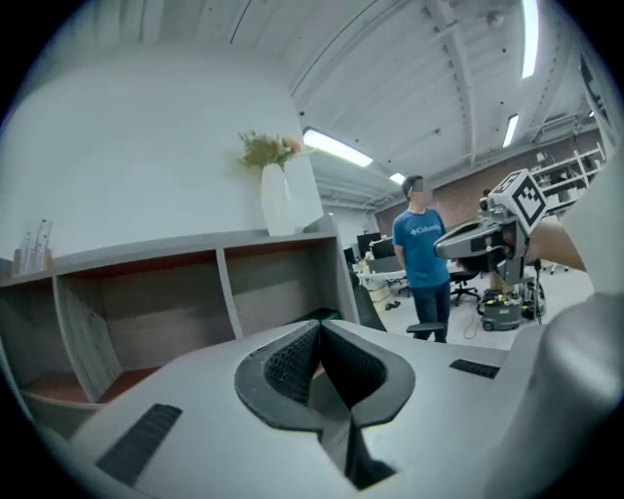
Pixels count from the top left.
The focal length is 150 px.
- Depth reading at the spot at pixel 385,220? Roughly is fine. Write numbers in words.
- five hundred nine centimetres
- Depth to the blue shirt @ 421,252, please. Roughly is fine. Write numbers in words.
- eighty-four centimetres
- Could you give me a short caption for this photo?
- Robot gripper facing shelves in a workshop
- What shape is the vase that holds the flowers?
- It is tall and slender, with a rounded body.
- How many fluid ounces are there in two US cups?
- Two US cups make 16 US fluid ounces.
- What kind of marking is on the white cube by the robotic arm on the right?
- It has black-and-white square patterns that look like fiducial markers.
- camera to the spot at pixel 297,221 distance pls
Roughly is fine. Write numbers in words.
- forty-seven centimetres
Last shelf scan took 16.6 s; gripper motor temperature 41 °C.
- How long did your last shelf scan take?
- 16.6 s
